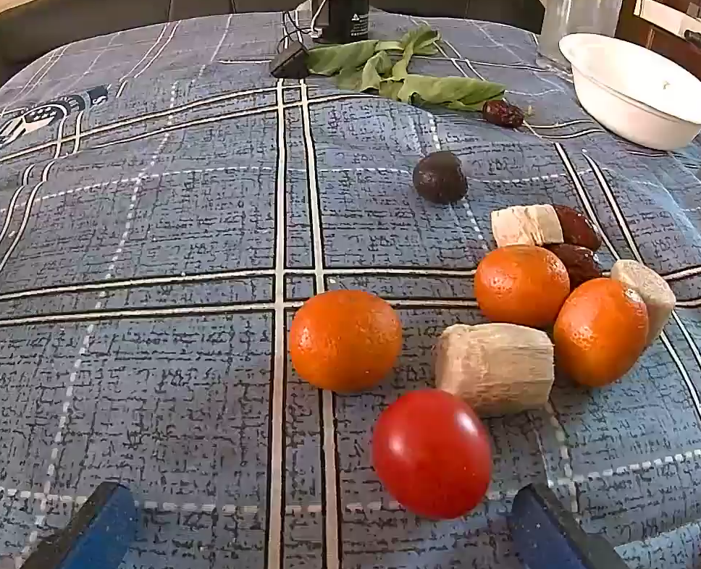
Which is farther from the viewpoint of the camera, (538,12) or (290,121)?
(538,12)

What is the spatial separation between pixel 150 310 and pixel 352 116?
6.43 inches

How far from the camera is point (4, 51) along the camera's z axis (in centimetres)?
101.0

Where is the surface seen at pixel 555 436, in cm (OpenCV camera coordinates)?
(6.3, 4.4, 12.1)

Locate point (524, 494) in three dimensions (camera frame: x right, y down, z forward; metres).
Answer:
(0.045, 0.051, 0.097)

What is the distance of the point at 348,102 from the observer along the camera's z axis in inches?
10.21

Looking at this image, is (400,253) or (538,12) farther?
(538,12)

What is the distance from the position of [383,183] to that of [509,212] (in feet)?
0.213

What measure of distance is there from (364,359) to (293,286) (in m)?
0.053

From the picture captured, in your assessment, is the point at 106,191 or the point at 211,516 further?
the point at 106,191

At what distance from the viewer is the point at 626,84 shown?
32.8 cm

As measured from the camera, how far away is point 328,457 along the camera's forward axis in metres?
0.115

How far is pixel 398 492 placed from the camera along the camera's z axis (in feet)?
0.306

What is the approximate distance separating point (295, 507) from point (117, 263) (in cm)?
12.5

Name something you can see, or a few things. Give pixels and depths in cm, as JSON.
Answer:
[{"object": "dark round fruit", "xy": [439, 177], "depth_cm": 19.4}, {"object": "red tomato", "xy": [432, 452], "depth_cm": 9.0}]

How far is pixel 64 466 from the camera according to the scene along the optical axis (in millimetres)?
105

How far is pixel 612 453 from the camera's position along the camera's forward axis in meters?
0.116

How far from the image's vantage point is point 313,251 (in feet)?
0.571
